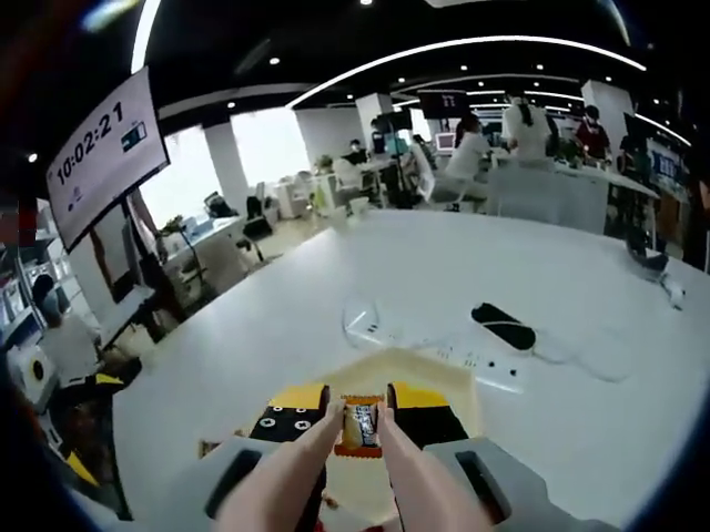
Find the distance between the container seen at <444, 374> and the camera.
Close to 25.1 cm.
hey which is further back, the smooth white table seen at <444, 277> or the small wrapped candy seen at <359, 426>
The smooth white table, by depth.
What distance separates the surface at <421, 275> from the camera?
Around 49.2 cm.
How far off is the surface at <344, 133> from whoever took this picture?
Close to 569.0 cm.
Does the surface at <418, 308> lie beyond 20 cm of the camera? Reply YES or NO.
YES
